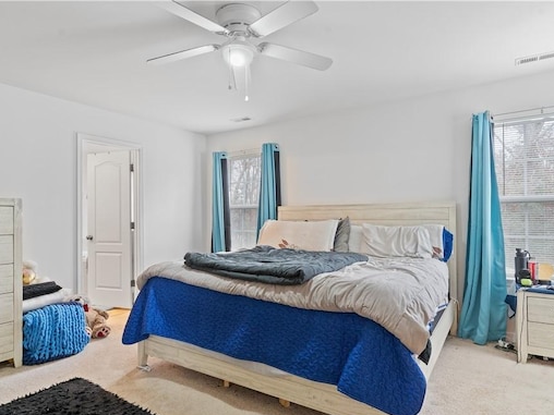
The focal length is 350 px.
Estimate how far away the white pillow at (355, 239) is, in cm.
345.9
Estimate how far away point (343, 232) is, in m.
3.54
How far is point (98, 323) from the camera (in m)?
3.33
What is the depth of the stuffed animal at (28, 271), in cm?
306.6
